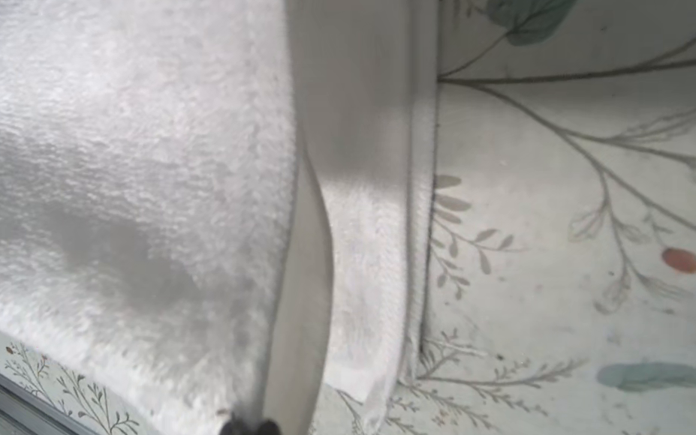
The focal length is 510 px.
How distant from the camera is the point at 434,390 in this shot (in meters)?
0.190

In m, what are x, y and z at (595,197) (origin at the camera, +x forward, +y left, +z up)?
(0.144, -0.061, 0.006)

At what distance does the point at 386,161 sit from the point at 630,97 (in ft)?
0.202

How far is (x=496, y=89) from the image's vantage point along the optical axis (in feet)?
0.462

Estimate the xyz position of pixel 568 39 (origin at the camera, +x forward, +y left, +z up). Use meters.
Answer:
(0.130, -0.052, 0.041)

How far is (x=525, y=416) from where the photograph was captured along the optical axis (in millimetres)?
180

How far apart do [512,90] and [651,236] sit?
4.7 centimetres

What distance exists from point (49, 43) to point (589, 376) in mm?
185

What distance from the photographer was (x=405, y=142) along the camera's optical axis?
154 mm

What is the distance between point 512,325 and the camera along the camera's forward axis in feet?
0.551

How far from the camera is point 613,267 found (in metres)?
0.150

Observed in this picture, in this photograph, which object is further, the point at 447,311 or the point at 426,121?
the point at 447,311

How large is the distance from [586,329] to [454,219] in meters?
0.044

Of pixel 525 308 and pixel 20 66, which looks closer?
pixel 20 66

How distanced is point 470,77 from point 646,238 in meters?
0.057

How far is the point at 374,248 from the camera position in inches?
6.79

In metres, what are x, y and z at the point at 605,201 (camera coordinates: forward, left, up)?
(0.143, -0.063, 0.005)

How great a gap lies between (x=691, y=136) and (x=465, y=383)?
0.095 m

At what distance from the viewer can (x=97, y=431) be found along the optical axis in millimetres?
315

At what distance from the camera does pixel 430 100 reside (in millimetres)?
146

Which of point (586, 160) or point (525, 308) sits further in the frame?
point (525, 308)
